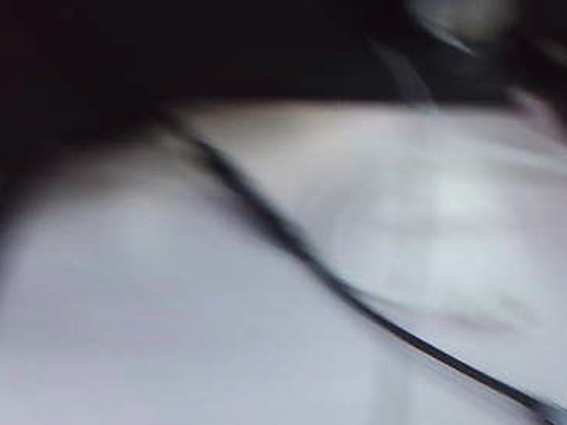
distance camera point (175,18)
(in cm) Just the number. 36.3
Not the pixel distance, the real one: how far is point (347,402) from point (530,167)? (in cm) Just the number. 24.0
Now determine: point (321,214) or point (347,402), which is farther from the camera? point (321,214)
